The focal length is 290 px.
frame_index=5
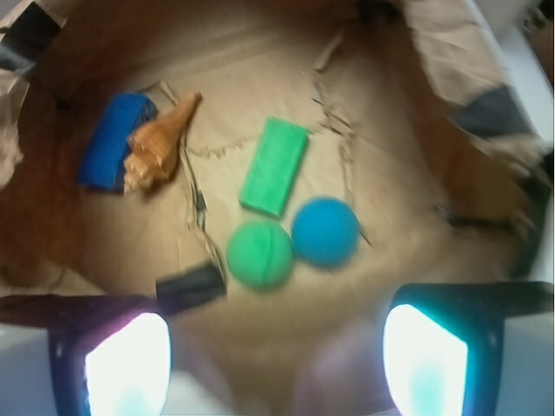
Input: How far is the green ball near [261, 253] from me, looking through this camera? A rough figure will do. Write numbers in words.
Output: seventeen centimetres
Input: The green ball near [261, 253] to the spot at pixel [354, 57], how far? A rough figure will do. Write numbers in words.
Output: sixteen centimetres
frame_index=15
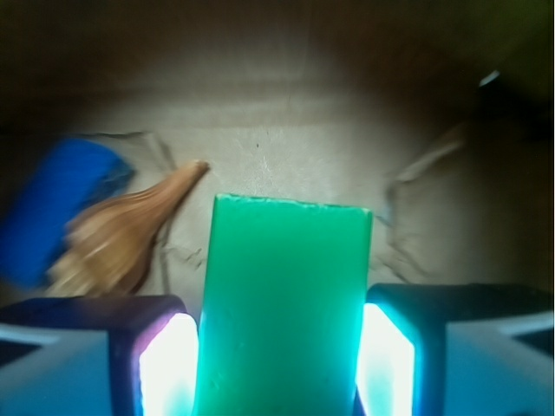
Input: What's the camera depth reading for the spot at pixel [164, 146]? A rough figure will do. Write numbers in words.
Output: fourteen centimetres
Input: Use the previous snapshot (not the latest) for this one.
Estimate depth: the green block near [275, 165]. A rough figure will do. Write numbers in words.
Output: nineteen centimetres
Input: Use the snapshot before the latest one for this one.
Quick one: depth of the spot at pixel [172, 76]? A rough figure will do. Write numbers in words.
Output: twenty-two centimetres
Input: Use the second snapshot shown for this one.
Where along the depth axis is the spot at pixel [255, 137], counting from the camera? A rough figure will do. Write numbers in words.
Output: fourteen centimetres
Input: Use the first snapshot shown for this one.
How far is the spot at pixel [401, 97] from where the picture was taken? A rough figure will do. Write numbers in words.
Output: twenty centimetres
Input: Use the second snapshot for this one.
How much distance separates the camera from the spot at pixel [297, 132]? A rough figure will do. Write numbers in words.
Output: fourteen centimetres
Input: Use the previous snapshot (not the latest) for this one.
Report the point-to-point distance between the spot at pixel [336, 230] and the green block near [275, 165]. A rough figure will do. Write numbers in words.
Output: six centimetres
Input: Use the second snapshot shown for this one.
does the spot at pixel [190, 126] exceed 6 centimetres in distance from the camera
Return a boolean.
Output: true
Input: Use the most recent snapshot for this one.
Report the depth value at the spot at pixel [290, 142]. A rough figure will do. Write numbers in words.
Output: fourteen centimetres
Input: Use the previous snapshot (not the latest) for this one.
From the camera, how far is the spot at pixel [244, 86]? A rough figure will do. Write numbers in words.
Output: twenty-one centimetres
